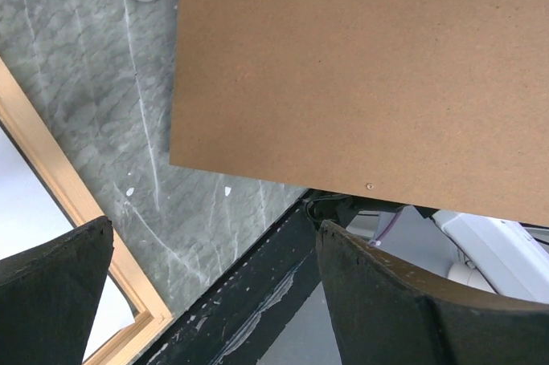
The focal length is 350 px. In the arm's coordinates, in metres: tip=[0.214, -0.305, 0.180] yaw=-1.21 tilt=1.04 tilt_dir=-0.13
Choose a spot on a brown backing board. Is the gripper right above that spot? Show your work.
Brown backing board: at (353, 90)
Where the gripper would land: (97, 201)
Gap right in the picture ≈ 0.127 m
Gap up in the picture ≈ 0.081 m
Picture right, in the arm's axes = (cos(yaw), sin(yaw)) = (cos(-1.21), sin(-1.21)) = (0.353, -0.936)
Picture up, in the arm's axes = (-sin(yaw), cos(yaw)) = (0.936, 0.353)
Move = gap right * picture right + gap up * picture up = 0.127 * (0.353, -0.936) + 0.081 * (0.936, 0.353) = (0.121, -0.090) m
Target = tip + move = (0.214, -0.305) + (0.121, -0.090) = (0.335, -0.395) m
Length of the move = sqrt(0.121^2 + (-0.090)^2) = 0.151 m
Lined up (within 0.02 m)? 0.151 >= 0.02, so no
